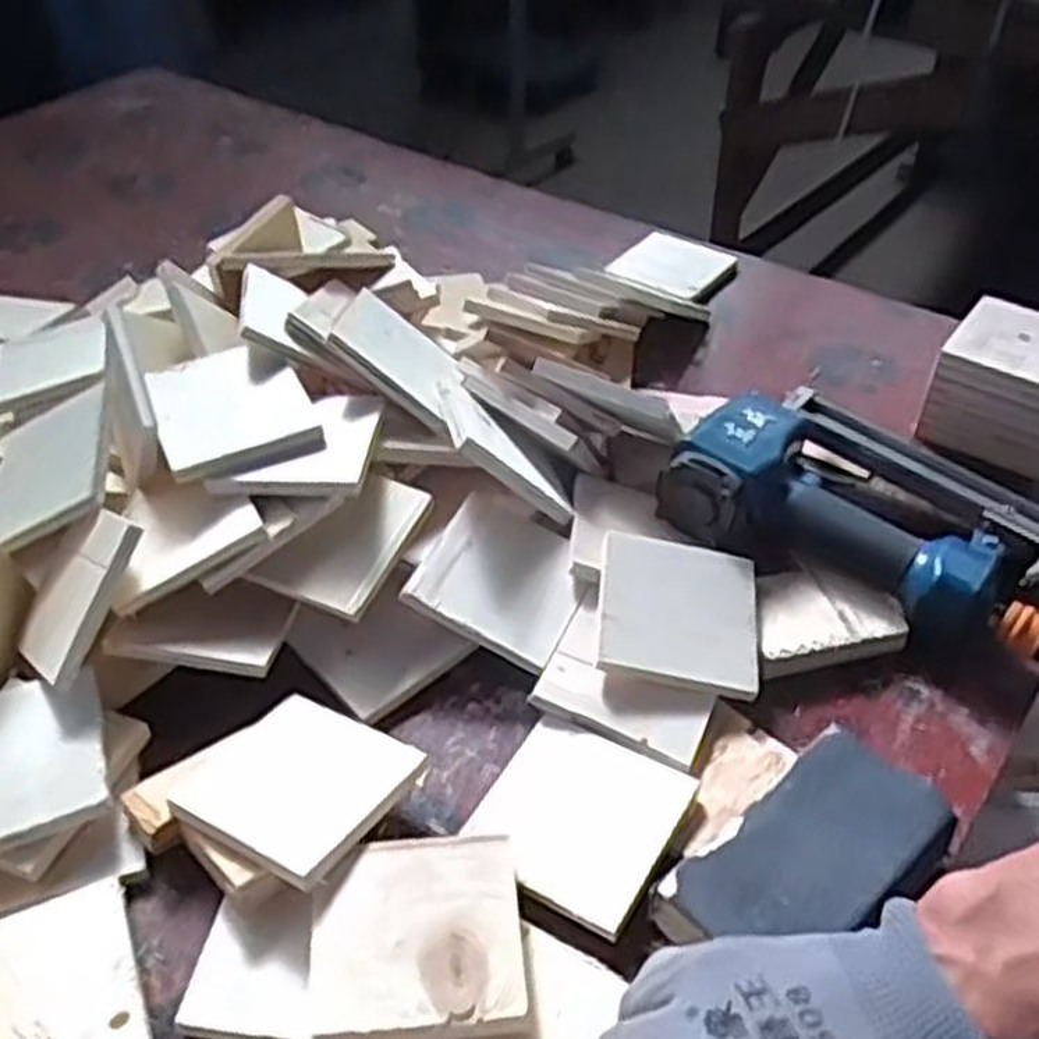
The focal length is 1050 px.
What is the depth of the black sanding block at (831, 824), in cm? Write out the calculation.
Endpoints: (677, 944), (884, 756)
True size ~ 13.0 cm
Size in pixels = sqrt((884 - 677)**2 + (944 - 756)**2) = 280 px
Distance = focal length * true size / size in pixels = 1050 * 13.0 / 280 = 48.8 cm
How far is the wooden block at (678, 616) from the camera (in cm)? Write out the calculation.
Endpoints: (609, 532), (753, 700)
True size ~ 12.5 cm
Size in pixels = sqrt((753 - 609)**2 + (700 - 532)**2) = 221 px
Distance = focal length * true size / size in pixels = 1050 * 12.5 / 221 = 59.4 cm
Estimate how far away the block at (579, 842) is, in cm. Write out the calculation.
Endpoints: (490, 787), (651, 881)
True size ~ 9.3 cm
Size in pixels = sqrt((651 - 490)**2 + (881 - 787)**2) = 186 px
Distance = focal length * true size / size in pixels = 1050 * 9.3 / 186 = 52.5 cm
